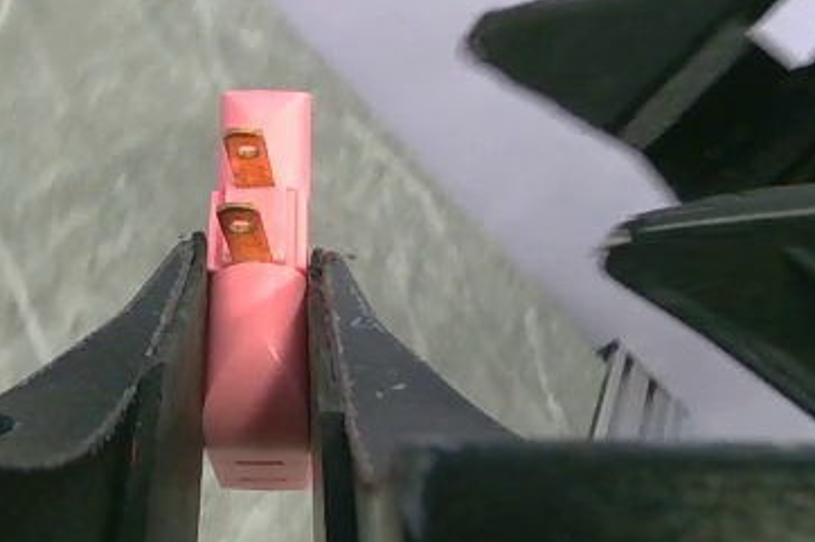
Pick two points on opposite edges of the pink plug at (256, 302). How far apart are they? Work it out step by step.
Real size ≈ 6.6 cm
Edges: (256, 91), (256, 489)
Size in pixels = 489 - 91 = 398 px
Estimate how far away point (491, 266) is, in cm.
73.9
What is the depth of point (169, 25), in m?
0.657
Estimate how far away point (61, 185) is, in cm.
49.2
